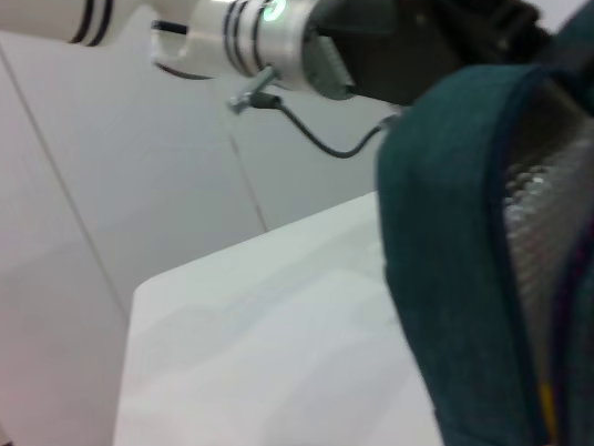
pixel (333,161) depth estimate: 1.43 meters
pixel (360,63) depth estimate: 0.31 meters
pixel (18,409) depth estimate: 1.54 meters
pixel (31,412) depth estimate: 1.55 meters
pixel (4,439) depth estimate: 1.69 meters
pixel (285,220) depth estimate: 1.47 meters
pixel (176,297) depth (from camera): 0.62 meters
